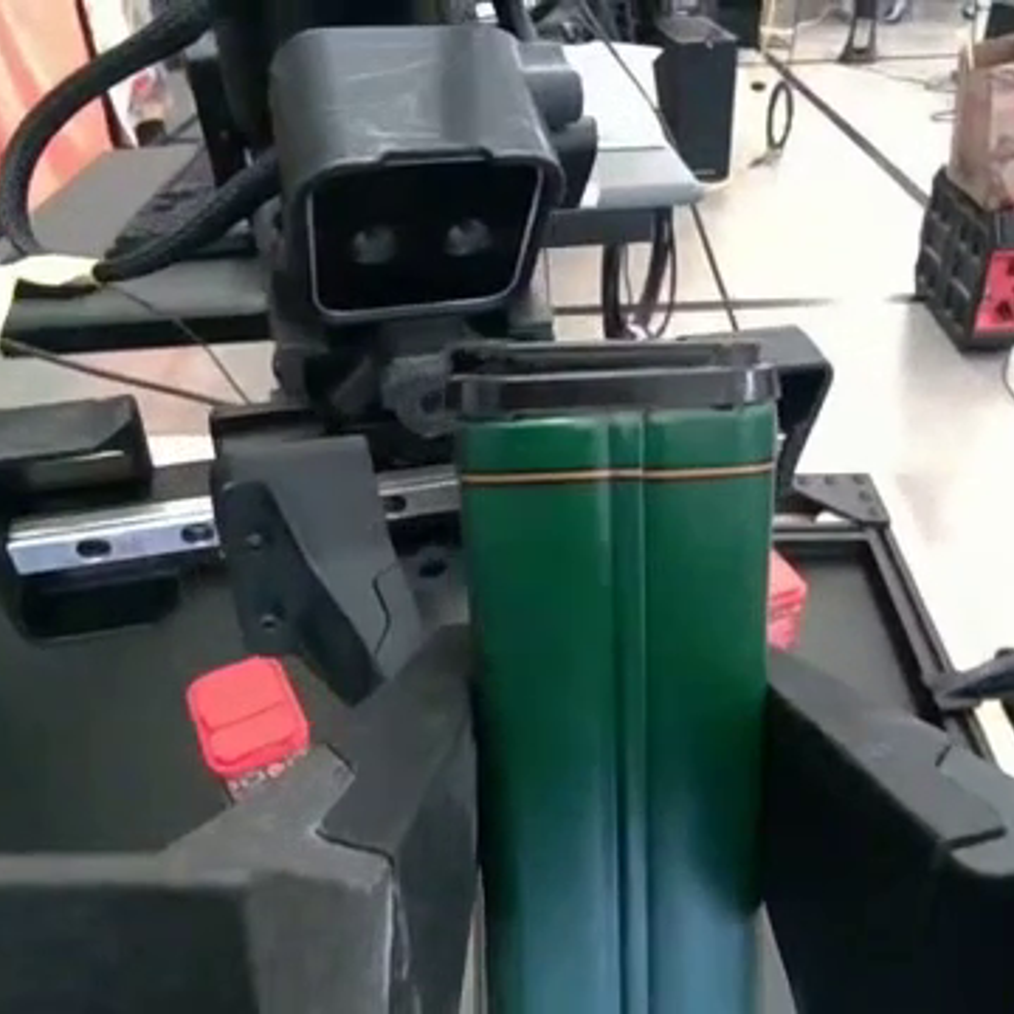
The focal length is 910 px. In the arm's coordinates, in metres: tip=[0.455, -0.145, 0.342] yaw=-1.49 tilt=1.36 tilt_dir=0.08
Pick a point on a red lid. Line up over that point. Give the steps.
Red lid: pixel (246, 714)
Where the gripper would land: (604, 664)
Gap right in the image ≈ -0.148 m
Gap up in the image ≈ 0.238 m, ignoring height (the point only appears below the landing spot because of the viewpoint)
Image right, in the arm's axes = (cos(yaw), sin(yaw)) = (cos(-1.49), sin(-1.49)) = (0.081, -0.997)
Image up, in the arm's axes = (-sin(yaw), cos(yaw)) = (0.997, 0.081)
Move = gap right · image right + gap up · image up = -0.148 · (0.081, -0.997) + 0.238 · (0.997, 0.081) = (0.225, 0.167) m
Target = tip + move = (0.455, -0.145) + (0.225, 0.167) = (0.680, 0.022) m
Distance to move = √(0.225² + 0.167²) = 0.280 m
Lined up already (within 0.02 m)? 0.280 ≥ 0.02, so no
